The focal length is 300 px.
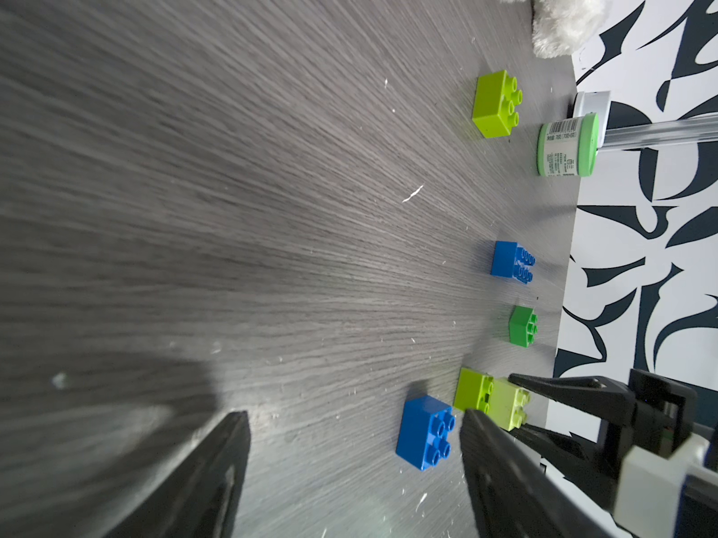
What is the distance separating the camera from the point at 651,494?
0.482 ft

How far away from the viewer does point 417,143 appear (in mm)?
171

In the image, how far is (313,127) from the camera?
0.115 m

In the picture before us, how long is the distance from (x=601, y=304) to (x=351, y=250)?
30.71 inches

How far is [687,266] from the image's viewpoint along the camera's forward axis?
2.047 ft

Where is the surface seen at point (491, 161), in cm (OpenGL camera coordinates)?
(11.4, 8.7, -26.1)

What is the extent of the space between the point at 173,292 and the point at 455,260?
0.190 metres

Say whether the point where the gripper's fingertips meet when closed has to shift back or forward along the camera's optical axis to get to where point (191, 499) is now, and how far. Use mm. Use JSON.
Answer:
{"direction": "back", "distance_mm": 34}

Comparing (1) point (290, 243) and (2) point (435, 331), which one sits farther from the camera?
(2) point (435, 331)

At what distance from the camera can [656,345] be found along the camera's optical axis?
63.6 cm

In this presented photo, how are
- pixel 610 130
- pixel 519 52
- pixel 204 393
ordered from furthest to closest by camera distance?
pixel 610 130 > pixel 519 52 > pixel 204 393

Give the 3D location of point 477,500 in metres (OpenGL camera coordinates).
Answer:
(0.033, -0.061, -0.088)

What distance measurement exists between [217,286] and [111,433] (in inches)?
1.72

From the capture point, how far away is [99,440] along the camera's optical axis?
0.076m

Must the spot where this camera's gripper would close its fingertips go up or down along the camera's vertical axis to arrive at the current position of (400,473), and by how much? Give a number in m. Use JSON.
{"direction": "down", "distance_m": 0.077}

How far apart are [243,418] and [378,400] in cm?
9.6

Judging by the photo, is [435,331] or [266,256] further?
[435,331]

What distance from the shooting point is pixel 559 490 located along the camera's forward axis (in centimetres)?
6.7

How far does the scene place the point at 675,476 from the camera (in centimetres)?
14.4

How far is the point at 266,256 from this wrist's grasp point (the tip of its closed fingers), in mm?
60

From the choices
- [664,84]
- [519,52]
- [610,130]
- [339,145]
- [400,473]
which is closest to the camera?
[339,145]

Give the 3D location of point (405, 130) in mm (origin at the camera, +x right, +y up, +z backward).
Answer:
(25, 70, -161)

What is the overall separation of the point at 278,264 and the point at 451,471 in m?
0.258

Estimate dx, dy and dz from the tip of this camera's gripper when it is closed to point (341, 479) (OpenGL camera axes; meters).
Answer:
(-0.006, -0.052, -0.058)

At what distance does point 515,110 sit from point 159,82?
0.317 m

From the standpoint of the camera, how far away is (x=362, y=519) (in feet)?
0.572

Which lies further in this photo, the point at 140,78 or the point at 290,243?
the point at 290,243
